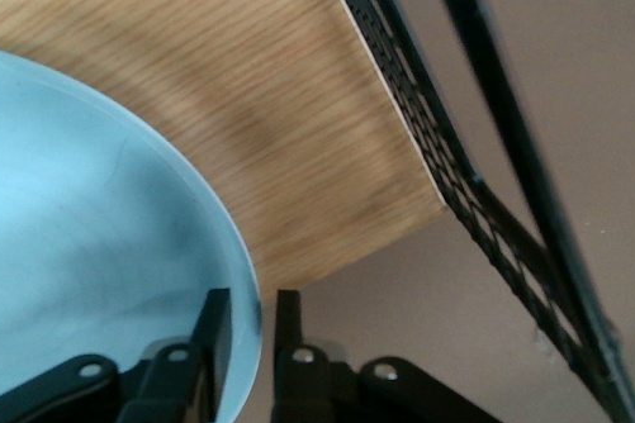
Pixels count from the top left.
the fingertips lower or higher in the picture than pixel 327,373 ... higher
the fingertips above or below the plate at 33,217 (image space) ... below
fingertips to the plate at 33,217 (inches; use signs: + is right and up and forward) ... (-2.8, 1.4, -0.1)
